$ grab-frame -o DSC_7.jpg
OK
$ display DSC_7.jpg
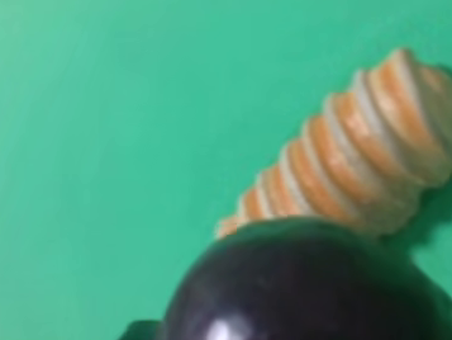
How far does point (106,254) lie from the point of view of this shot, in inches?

Approximately 19.1in

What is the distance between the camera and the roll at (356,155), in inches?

Approximately 11.8in

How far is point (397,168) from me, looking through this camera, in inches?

Approximately 11.6in

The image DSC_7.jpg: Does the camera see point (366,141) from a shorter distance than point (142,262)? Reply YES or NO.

YES

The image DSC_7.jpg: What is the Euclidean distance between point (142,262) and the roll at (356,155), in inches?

Approximately 7.7in

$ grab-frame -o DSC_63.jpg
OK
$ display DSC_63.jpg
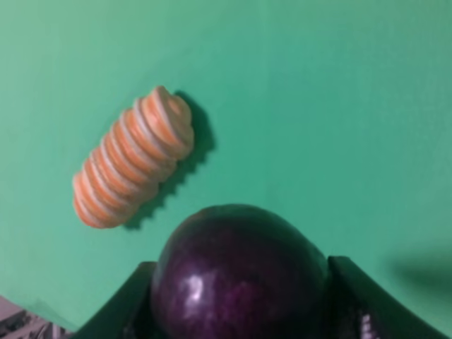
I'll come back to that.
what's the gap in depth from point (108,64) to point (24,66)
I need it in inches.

Approximately 2.4in

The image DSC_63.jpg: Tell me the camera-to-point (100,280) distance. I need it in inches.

Approximately 16.7in

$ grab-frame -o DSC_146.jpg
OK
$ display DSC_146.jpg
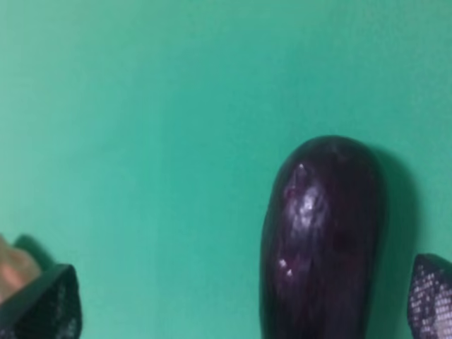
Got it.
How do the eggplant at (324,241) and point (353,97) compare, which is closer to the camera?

The eggplant at (324,241)

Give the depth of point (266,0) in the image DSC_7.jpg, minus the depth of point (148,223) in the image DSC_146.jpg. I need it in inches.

8.0in

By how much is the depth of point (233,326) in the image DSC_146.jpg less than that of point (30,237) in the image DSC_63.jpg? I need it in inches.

10.4in

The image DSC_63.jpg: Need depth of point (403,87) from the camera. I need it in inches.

Approximately 10.6in

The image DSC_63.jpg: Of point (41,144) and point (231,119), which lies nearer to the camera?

Point (231,119)

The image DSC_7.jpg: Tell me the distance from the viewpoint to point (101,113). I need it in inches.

Approximately 20.5in

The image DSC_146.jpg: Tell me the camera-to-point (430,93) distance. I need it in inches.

Approximately 6.8in

